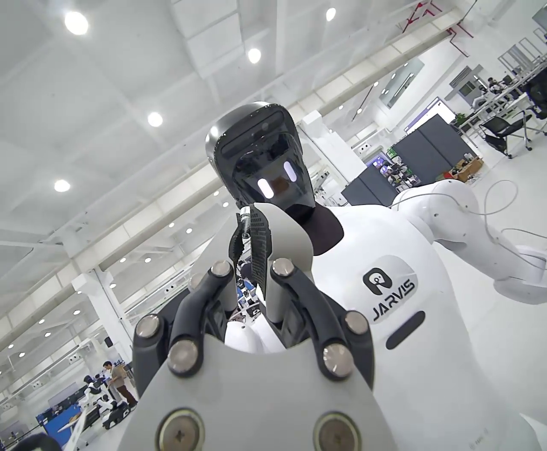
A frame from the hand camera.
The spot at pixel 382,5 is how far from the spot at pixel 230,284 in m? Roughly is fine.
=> 6.0
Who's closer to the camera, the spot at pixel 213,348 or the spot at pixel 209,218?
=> spot at pixel 213,348
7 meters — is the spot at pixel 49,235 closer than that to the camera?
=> Yes
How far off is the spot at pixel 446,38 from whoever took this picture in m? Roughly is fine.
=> 3.9
